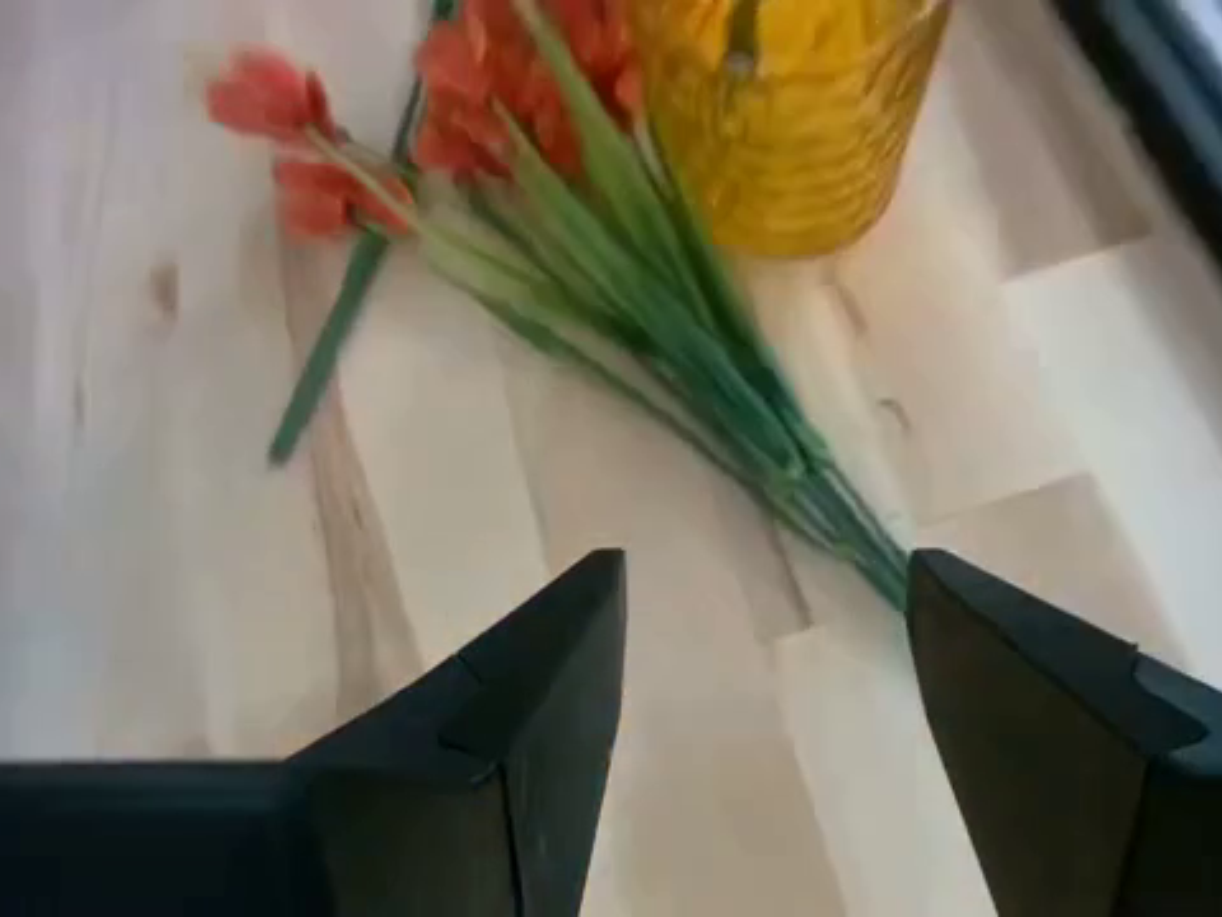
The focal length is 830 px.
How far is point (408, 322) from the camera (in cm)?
23.0
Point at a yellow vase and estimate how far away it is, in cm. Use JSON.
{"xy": [782, 90], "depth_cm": 16.4}
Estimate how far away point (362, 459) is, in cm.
21.6
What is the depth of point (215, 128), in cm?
26.4
